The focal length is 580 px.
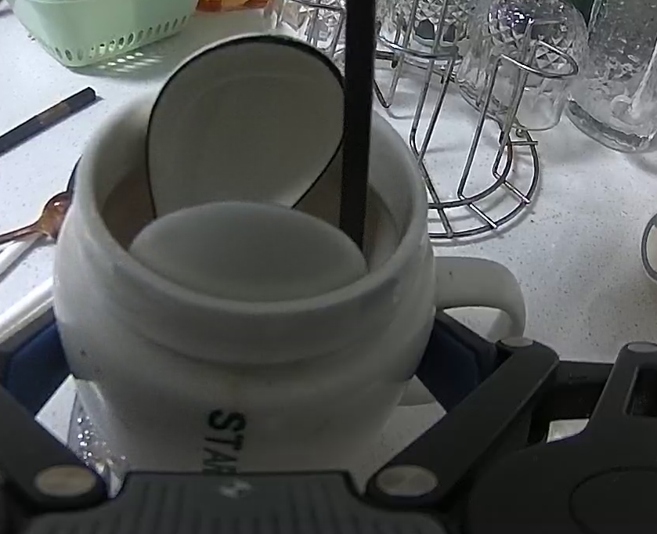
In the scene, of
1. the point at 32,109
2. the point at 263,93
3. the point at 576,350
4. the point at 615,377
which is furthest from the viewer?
the point at 32,109

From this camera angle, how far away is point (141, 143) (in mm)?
104

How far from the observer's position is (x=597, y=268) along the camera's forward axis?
28.1cm

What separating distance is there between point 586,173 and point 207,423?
0.315m

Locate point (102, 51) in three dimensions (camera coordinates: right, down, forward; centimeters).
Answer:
(-13.5, -12.9, 31.0)

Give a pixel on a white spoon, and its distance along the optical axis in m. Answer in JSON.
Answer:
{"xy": [249, 130], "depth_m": 0.105}

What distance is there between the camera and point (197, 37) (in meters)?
0.363

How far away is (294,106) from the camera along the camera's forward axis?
104 mm

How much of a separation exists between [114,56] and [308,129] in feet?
0.891

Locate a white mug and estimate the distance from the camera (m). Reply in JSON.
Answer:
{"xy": [241, 318], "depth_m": 0.080}

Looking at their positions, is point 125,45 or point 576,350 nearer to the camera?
point 576,350

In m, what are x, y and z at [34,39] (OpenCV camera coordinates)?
(-0.200, -0.154, 0.336)

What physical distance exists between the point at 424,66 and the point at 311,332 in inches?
10.94

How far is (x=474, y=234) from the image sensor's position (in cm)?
28.1

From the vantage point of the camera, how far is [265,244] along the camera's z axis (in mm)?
86

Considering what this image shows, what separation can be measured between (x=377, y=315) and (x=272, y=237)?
0.021m

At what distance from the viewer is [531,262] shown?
0.276 metres

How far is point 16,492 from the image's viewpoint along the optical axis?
2.14 inches
